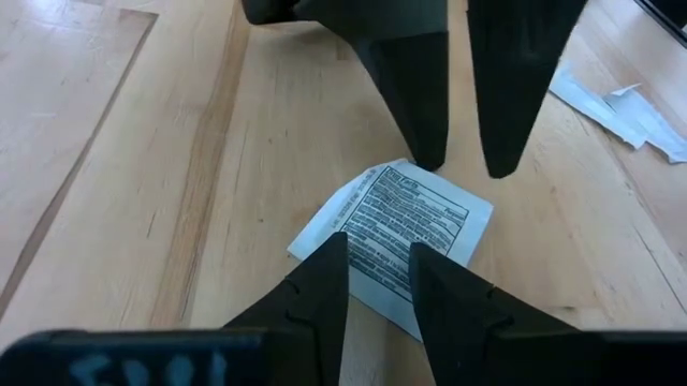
Operator: In the left-right direction, how far is the small white printed packet at [399, 224] from the fingers in m? Just the number. Count right as positive.
Robot: +0.008
Operator: fingertips to the small white printed packet at [399, 224], forward component along the gripper's axis only in m? Just the number.
Robot: 0.011
Operator: vertical offset of the small white printed packet at [399, 224] from the tool axis in the gripper frame in m? Just the number. Count down as positive.
Robot: -0.006
